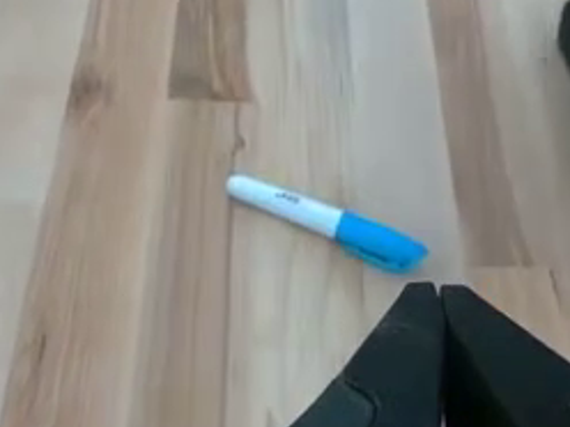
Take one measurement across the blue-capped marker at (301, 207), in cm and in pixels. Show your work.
Physical span: about 8.5 cm
Endpoints: (233, 175), (415, 263)
Span in the image = sqrt((415 - 233)^2 + (263 - 175)^2) = 202 px
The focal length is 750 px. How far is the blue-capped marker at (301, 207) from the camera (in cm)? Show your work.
Distance from the camera = focal length * physical span / span in the image = 750 * 8.5 / 202 = 31.6 cm
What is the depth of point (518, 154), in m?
0.355
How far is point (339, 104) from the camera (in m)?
0.356
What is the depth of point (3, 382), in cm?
26.2
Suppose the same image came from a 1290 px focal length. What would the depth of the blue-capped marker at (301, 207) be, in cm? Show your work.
Distance from the camera = focal length * physical span / span in the image = 1290 * 8.5 / 202 = 54.3 cm
